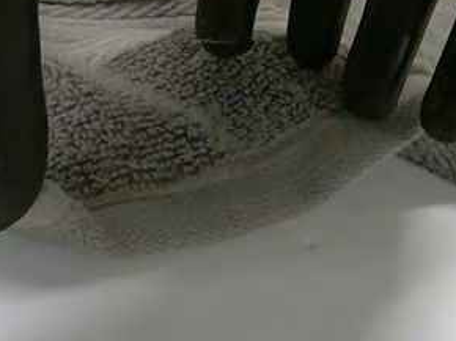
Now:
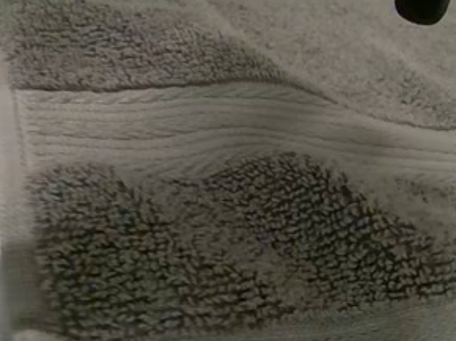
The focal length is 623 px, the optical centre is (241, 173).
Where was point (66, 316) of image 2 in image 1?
moved
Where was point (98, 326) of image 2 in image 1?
moved
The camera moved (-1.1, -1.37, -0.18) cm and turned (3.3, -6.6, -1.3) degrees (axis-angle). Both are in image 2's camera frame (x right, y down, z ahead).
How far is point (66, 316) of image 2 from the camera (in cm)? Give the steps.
Match in image 1: it moved, so can't triangulate
Depth by eye: about 12.3 cm
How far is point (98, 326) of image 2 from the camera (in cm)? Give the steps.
Match in image 1: it moved, so can't triangulate
Depth by eye: about 12.3 cm
